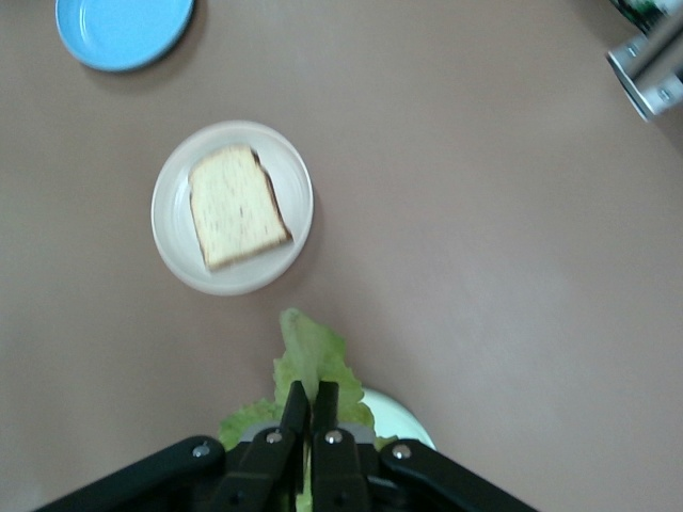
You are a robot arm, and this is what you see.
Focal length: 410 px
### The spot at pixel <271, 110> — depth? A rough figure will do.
20 inches

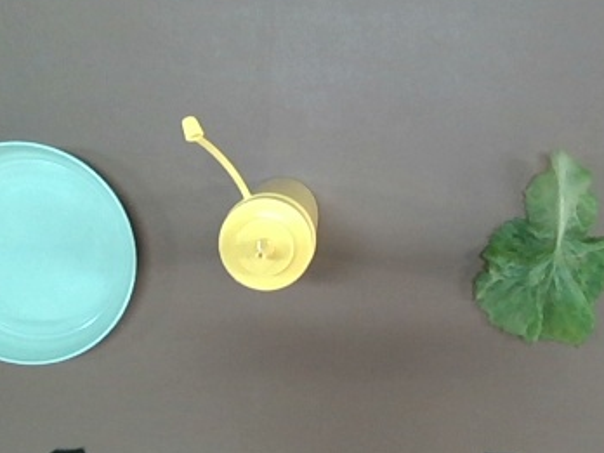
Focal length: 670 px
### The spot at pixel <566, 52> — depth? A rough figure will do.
22 inches

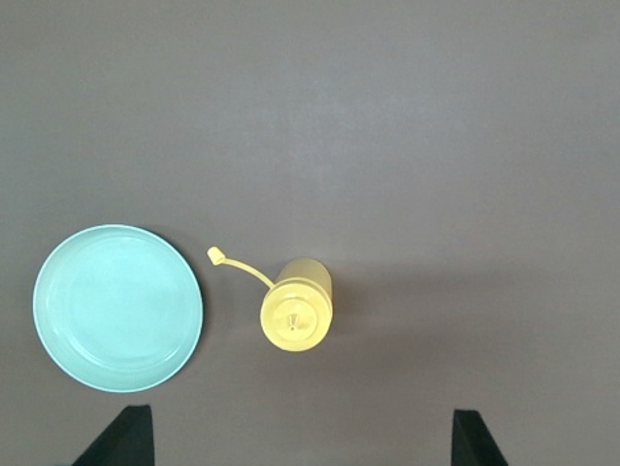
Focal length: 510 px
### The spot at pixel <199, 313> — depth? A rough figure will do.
24 inches

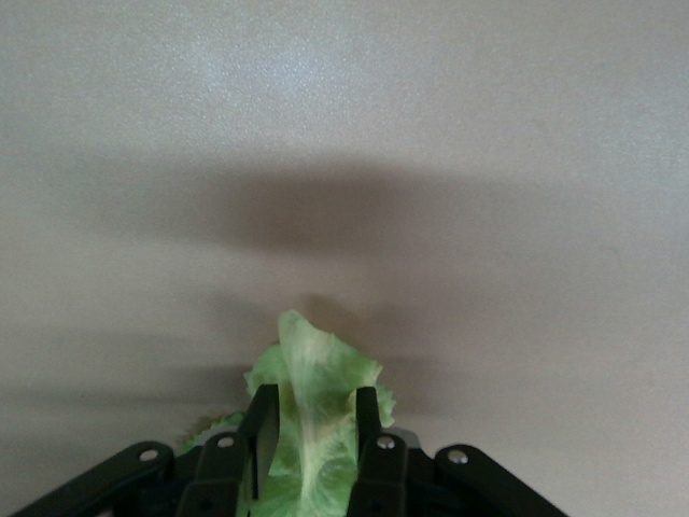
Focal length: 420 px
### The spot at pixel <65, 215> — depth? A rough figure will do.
6 inches

